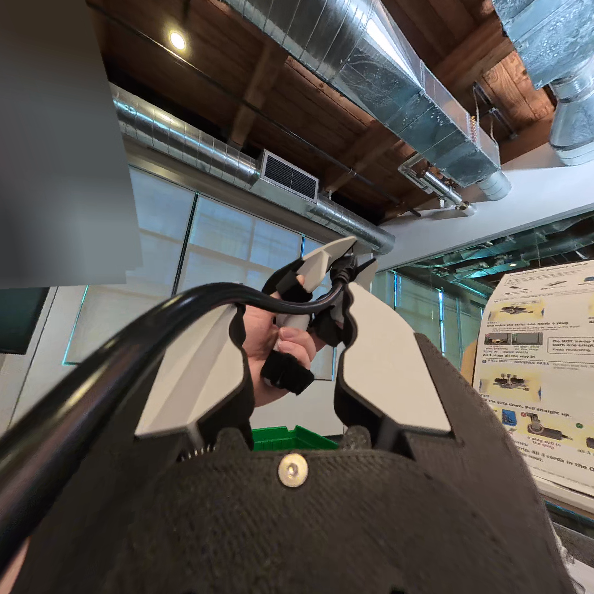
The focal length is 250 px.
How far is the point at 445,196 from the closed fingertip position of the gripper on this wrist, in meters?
3.002

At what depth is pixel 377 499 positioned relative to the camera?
0.046 meters

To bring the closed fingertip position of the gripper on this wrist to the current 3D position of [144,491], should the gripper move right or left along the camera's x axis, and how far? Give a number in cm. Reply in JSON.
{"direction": "left", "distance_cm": 2.8}

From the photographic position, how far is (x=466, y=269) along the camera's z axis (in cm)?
403.7

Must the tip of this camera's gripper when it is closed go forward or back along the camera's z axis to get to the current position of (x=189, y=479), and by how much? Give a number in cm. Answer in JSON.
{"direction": "back", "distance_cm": 9.6}

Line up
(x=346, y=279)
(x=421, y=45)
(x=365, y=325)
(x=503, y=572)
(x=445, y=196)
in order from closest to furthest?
(x=503, y=572)
(x=365, y=325)
(x=346, y=279)
(x=421, y=45)
(x=445, y=196)

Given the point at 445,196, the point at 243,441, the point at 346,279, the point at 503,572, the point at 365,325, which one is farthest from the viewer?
the point at 445,196

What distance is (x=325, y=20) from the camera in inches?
52.17

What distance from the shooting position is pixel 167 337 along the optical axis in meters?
0.065

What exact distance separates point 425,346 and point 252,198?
3483 millimetres

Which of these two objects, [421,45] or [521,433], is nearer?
[521,433]

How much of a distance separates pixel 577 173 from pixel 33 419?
11.008ft

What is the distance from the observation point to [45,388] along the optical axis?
1.989 metres

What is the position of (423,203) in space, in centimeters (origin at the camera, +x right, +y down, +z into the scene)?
(170.9, -127.3, 337.9)

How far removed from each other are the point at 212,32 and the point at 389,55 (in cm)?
151.9

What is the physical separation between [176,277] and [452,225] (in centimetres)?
322.6

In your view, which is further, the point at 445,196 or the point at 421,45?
the point at 445,196

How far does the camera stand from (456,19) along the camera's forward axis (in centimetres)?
180.6

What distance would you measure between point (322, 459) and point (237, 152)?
2.858 meters

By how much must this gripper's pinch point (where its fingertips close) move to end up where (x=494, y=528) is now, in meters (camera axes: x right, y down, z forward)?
(0.036, 0.048, -0.101)

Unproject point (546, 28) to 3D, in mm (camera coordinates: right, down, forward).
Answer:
(1342, -1446, 1342)

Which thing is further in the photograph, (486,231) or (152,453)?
(486,231)

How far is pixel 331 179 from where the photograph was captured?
314.1 cm

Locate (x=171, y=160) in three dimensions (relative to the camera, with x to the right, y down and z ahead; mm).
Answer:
(-1399, -1527, 2786)

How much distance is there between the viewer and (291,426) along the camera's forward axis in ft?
10.071

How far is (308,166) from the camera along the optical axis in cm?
330.2

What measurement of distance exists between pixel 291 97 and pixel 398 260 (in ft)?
7.598
